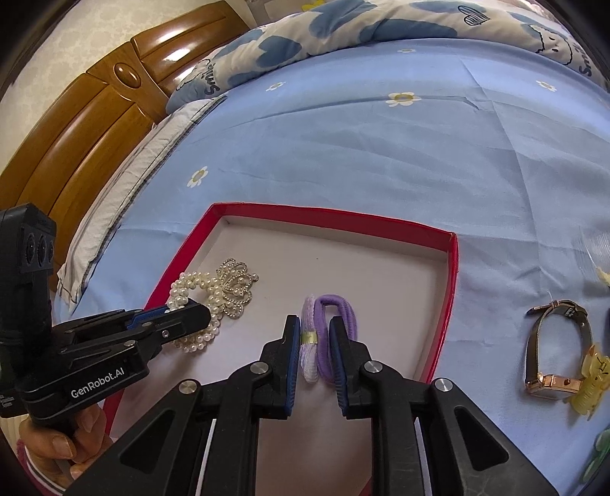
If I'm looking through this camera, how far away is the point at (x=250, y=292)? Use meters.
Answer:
0.169m
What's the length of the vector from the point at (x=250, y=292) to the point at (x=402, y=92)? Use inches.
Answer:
12.2in
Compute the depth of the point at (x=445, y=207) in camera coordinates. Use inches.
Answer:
5.6in
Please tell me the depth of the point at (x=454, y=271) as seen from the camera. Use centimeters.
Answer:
9.7cm
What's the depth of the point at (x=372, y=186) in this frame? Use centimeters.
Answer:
17.9cm
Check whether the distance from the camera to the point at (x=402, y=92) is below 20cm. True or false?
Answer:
false
